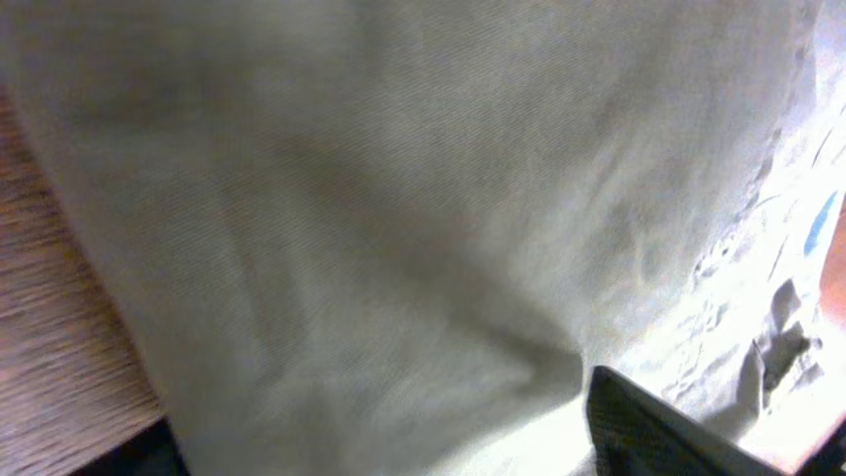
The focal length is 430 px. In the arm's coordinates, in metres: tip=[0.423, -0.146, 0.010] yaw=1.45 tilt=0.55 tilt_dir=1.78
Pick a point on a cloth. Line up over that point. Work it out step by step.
Cloth: at (413, 198)
Where the gripper would land: (385, 351)
Gap right in the image: about 0.007 m
Gap up in the image: about 0.039 m
Image right, in the arm's axes = (cos(yaw), sin(yaw)) = (cos(1.45), sin(1.45)) = (0.121, 0.993)
Image up, in the arm's axes = (-sin(yaw), cos(yaw)) = (-0.993, 0.121)
Move = gap right * image right + gap up * image up = 0.007 * (0.121, 0.993) + 0.039 * (-0.993, 0.121) = (-0.038, 0.012) m
Target = tip + move = (0.423, -0.146) + (-0.038, 0.012) = (0.385, -0.134) m
Length of the move = sqrt((-0.038)^2 + 0.012^2) = 0.040 m
Lined up to begin with (within 0.02 m)? 0.040 >= 0.02, so no
